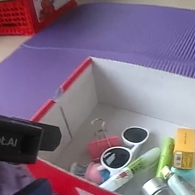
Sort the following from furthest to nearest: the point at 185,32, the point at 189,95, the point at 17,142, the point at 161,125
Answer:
the point at 185,32
the point at 161,125
the point at 189,95
the point at 17,142

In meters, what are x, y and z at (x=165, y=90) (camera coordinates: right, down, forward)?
(0.109, -0.012, 0.434)

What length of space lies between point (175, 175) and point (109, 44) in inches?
20.82

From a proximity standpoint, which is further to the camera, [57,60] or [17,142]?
[57,60]

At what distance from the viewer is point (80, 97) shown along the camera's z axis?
1.577 ft

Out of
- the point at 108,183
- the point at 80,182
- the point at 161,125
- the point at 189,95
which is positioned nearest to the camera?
the point at 80,182

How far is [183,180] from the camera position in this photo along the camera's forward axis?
1.165ft

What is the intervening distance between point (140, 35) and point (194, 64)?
0.758 feet

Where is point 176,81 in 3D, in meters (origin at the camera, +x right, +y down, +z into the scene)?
(0.122, -0.025, 0.412)

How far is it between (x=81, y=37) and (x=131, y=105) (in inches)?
17.48

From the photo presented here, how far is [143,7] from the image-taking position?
1.038 metres

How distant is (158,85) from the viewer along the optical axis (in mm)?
436

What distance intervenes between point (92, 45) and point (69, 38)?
102mm

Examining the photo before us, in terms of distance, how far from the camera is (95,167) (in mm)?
397

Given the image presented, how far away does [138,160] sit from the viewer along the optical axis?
391 millimetres

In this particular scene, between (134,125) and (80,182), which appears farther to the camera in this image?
(134,125)

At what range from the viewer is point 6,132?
13.7 centimetres

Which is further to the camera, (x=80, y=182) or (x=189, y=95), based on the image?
(x=189, y=95)

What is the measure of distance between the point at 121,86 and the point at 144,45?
1.085 feet

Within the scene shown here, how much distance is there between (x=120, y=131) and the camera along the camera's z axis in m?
0.479

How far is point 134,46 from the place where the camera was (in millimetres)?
772

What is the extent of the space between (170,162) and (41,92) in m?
0.369

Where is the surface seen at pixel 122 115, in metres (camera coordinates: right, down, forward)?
(0.046, 0.033, 0.506)
